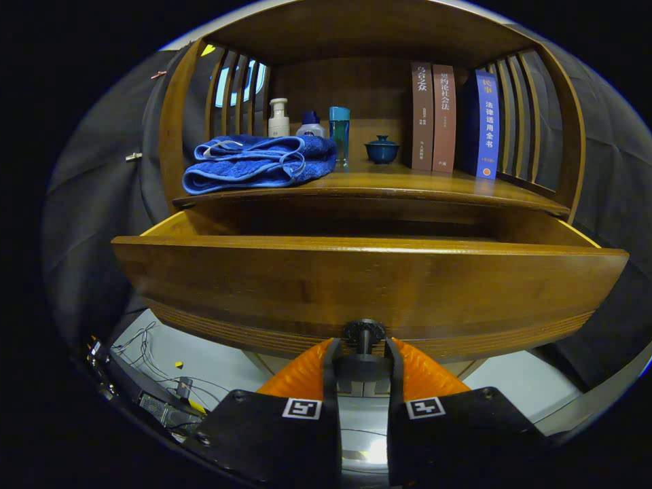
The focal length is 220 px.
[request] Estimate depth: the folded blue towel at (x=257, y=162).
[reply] 22.5 centimeters
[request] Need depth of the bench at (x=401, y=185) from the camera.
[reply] 21.4 centimeters
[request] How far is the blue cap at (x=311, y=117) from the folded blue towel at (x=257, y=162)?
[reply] 25.5 centimeters
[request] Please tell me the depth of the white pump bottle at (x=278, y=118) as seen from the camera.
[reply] 37.5 centimeters
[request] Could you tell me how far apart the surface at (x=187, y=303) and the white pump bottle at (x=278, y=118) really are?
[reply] 40.5 centimeters
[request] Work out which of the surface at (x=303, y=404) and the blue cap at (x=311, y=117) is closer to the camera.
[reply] the surface at (x=303, y=404)
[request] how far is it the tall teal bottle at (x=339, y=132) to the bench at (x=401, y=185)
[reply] 25.0 centimeters
